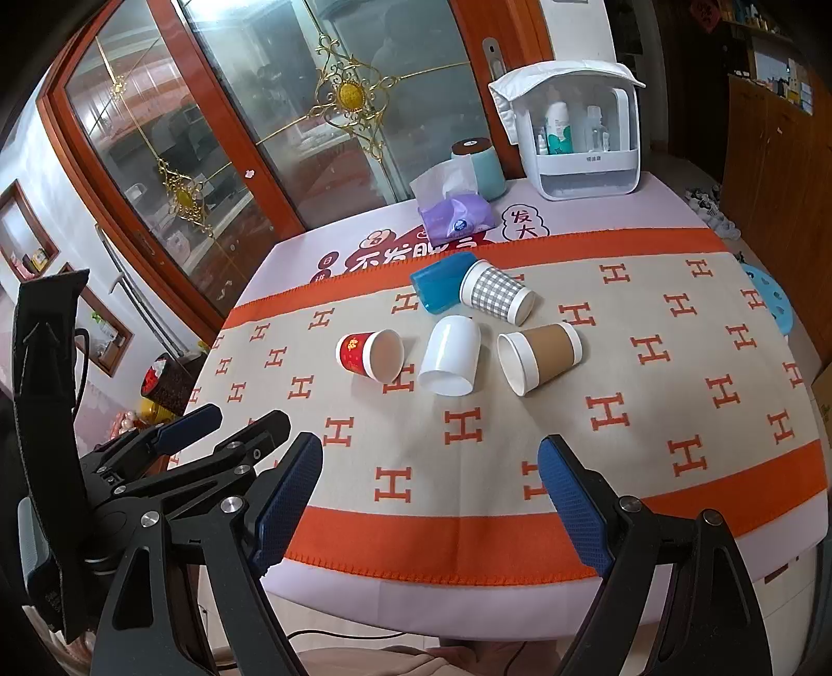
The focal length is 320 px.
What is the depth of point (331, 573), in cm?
31.1
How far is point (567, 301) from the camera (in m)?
0.443
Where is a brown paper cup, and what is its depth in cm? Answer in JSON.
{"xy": [533, 355], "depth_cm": 33.6}
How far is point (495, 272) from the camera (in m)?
0.427
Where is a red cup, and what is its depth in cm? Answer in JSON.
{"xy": [374, 355], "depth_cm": 41.1}
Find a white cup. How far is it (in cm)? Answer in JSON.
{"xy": [449, 364], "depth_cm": 37.1}
